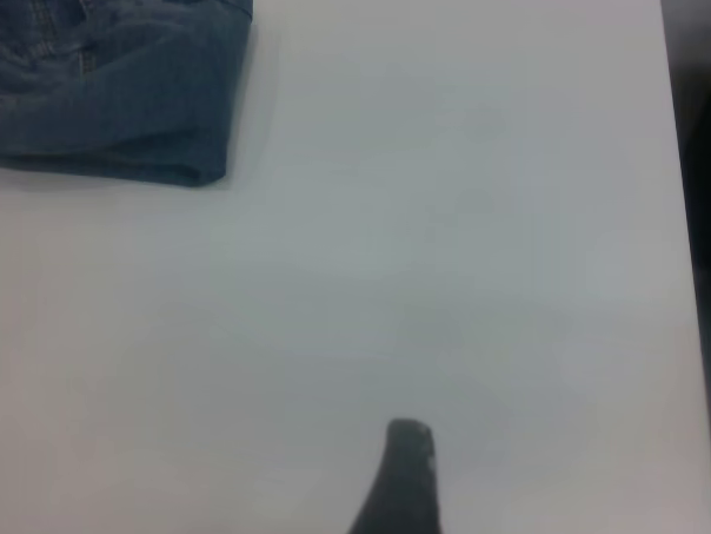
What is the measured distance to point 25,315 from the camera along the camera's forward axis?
463 mm

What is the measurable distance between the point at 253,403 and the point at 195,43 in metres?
0.275

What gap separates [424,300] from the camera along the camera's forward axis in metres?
0.475

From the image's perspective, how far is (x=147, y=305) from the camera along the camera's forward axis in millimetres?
469

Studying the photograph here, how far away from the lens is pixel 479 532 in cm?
40.0

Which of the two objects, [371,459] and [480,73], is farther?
[480,73]

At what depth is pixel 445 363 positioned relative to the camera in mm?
452

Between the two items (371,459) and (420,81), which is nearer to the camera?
(371,459)

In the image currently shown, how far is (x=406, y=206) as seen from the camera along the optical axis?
51.4cm

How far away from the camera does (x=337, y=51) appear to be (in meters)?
0.594

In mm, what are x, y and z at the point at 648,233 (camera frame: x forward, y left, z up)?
(506, -205, 23)

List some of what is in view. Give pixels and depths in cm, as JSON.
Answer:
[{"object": "pants", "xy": [113, 93], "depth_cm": 51.5}]

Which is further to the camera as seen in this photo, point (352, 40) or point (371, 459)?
point (352, 40)

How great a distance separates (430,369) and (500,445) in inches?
2.43

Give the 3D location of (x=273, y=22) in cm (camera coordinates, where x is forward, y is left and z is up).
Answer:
(61.0, 6.9, 20.6)

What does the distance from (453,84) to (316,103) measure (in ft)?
0.366

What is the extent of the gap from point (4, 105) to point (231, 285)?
215 millimetres

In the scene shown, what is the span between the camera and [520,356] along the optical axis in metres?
0.456
